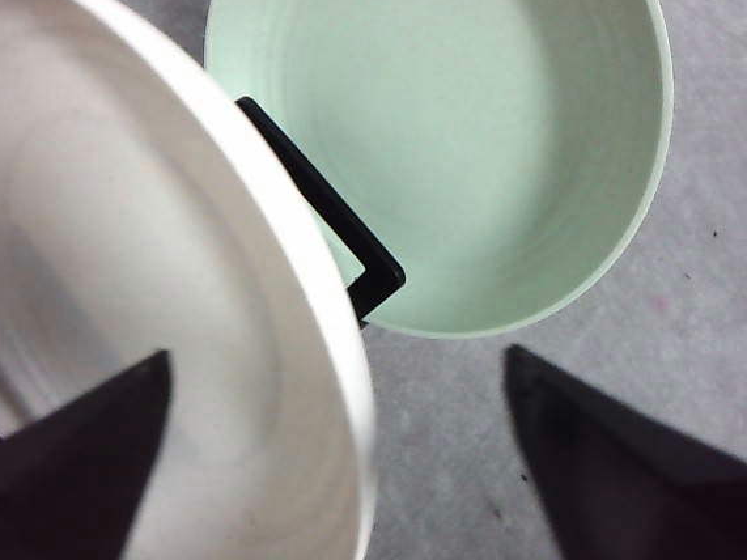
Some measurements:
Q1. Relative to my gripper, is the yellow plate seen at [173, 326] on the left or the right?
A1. left

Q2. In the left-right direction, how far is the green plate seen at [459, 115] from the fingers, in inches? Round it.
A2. right by 2

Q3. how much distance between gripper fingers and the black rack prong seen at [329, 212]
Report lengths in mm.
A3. 128

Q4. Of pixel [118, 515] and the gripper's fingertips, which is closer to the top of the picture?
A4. the gripper's fingertips

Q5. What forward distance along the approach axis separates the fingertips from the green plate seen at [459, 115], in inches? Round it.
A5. 5

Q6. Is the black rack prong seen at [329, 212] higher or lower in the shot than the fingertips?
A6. higher

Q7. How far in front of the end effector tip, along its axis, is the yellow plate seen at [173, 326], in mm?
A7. 27

